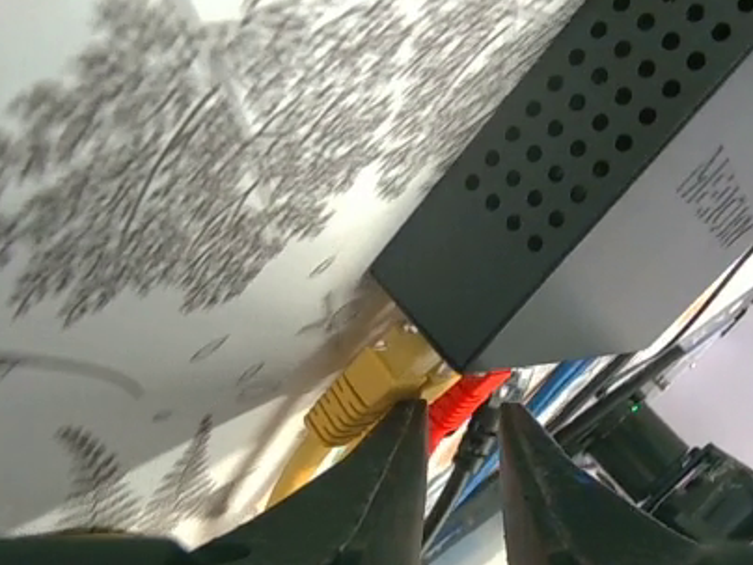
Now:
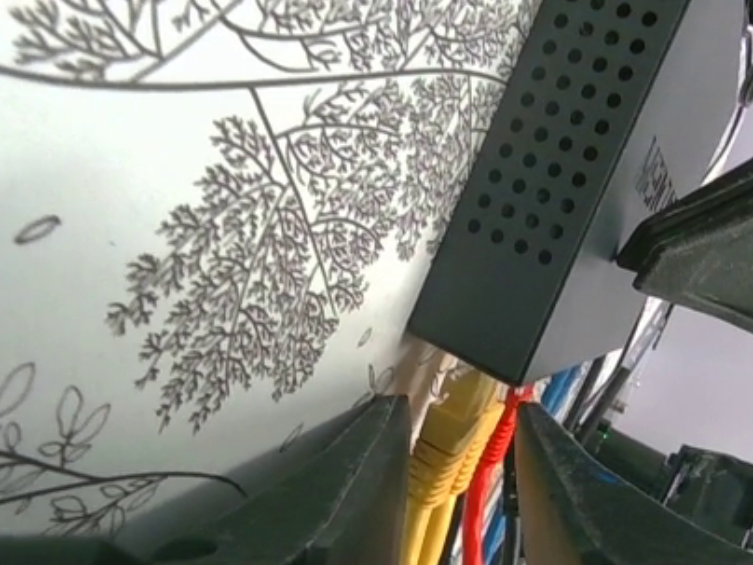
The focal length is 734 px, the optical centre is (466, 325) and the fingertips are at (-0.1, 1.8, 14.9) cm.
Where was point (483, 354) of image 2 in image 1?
[435, 324]
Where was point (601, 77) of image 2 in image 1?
[667, 56]
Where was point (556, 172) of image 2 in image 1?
[579, 152]
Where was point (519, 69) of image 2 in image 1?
[578, 18]
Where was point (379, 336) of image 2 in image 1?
[341, 269]
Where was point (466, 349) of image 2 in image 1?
[420, 313]
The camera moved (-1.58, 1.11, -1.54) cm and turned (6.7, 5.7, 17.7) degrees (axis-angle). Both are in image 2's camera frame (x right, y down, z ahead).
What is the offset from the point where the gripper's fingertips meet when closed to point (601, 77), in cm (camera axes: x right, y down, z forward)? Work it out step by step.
In image 1: (667, 56)
Lens distortion: small
Corrected for the turn = (667, 56) rotated by (-6.7, -5.7, -17.7) degrees = (512, 118)
Shift in x = 512 - 601 = -89 px
Pixels from centre = 512 - 466 = 46 px
Depth = (focal length · move right - pixels from centre · move ahead) / shift = (734 · (-1.58) - 46 · (-1.54)) / (-89) = (-1159.72 - (-70.84)) / (-89) = -1088.88 / (-89) = 12.2 cm
Right of the camera = (x - centre x) · depth / focal length = (601 - 466) · 12.2 / 734 = 2.2 cm
Down from the camera = (y - centre y) · depth / focal length = (77 - 325) · 12.2 / 734 = -4.1 cm
Offset = (right, down, depth) - fingertips = (2.2, -4.1, 12.2) - (-0.1, 1.8, 14.9) = (2.3, -5.9, -2.7) cm
If I closed now, would that point be between the fingertips? no
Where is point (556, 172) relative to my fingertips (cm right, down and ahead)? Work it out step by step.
In image 1: (579, 152)
Lens distortion: small
Corrected for the turn = (579, 152) rotated by (-6.7, -5.7, -17.7) degrees = (461, 226)
Shift in x = 461 - 556 = -95 px
Pixels from centre = 461 - 466 = -5 px
Depth = (focal length · move right - pixels from centre · move ahead) / shift = (734 · (-1.58) - (-5) · (-1.54)) / (-95) = (-1159.72 - 7.7) / (-95) = -1167.42 / (-95) = 12.3 cm
Right of the camera = (x - centre x) · depth / focal length = (556 - 466) · 12.3 / 734 = 1.5 cm
Down from the camera = (y - centre y) · depth / focal length = (172 - 325) · 12.3 / 734 = -2.6 cm
Offset = (right, down, depth) - fingertips = (1.5, -2.6, 12.3) - (-0.1, 1.8, 14.9) = (1.6, -4.4, -2.6) cm
If I closed now, would that point be between the fingertips? no
